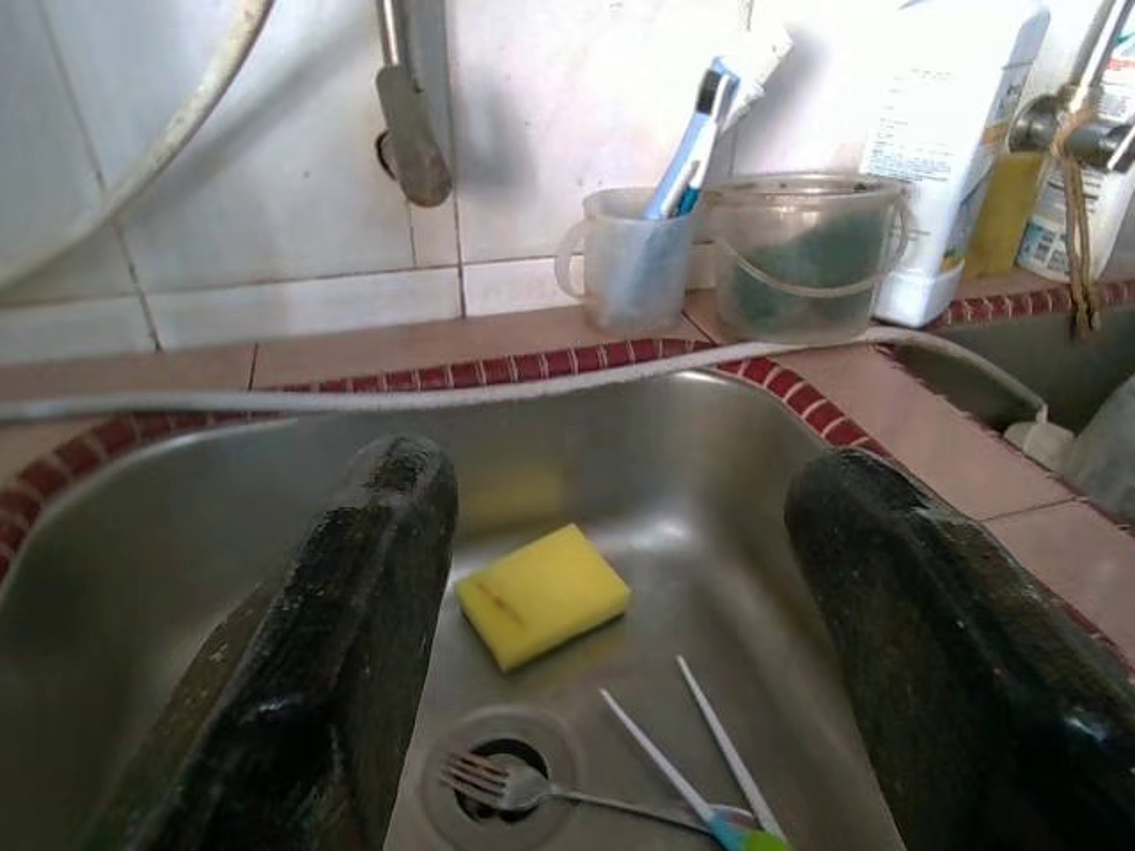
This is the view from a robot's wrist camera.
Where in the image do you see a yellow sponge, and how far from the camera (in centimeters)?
(541, 594), 45 cm
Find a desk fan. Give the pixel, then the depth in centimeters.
I don't see any desk fan in this image.
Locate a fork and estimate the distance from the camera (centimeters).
(516, 784), 38 cm
